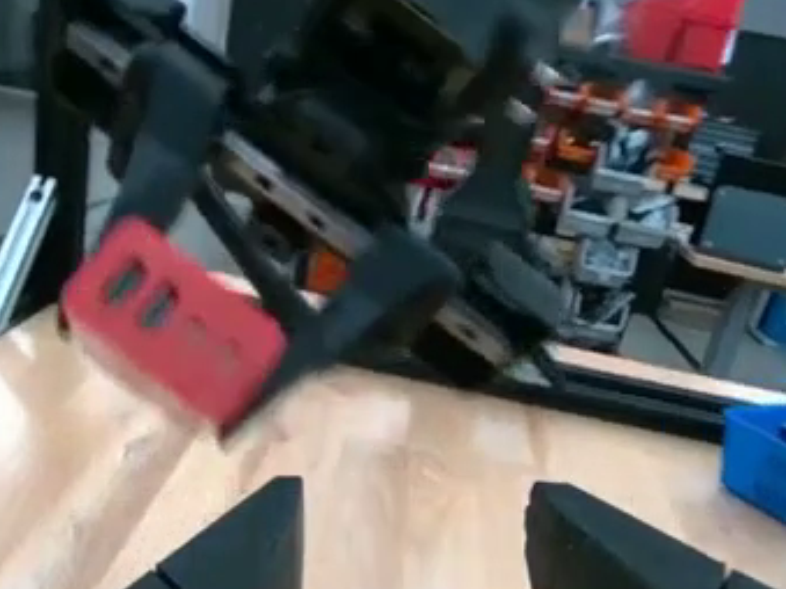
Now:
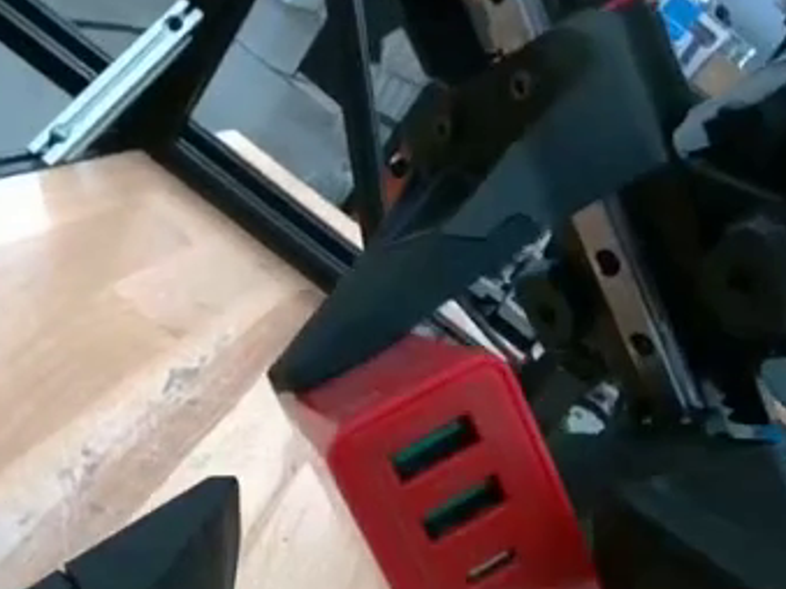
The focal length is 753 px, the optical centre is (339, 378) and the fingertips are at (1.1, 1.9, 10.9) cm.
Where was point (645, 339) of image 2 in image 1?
[316, 217]
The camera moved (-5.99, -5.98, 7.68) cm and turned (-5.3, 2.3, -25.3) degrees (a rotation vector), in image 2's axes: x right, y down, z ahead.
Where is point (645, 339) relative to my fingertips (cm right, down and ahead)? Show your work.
Match in image 1: (316, 217)
Lens distortion: small
Corrected for the turn = (316, 217) rotated by (5.3, -2.3, 25.3) degrees = (374, 144)
Parallax in x = 374 - 645 = -271 px
Pixels from centre = 374 - 339 = 35 px
Depth = (focal length · move right - pixels from centre · move ahead) / parallax = (753 · (-5.99) - 35 · 7.68) / (-271) = (-4510.47 - 268.8) / (-271) = -4779.27 / (-271) = 17.6 cm
Right of the camera = (x - centre x) · depth / focal length = (645 - 339) · 17.6 / 753 = 7.2 cm
Down from the camera = (y - centre y) · depth / focal length = (339 - 378) · 17.6 / 753 = -0.9 cm
Offset = (right, down, depth) - fingertips = (7.2, -0.9, 17.6) - (1.1, 1.9, 10.9) = (6.1, -2.8, 6.7) cm
If I closed now, would that point be between the fingertips? no
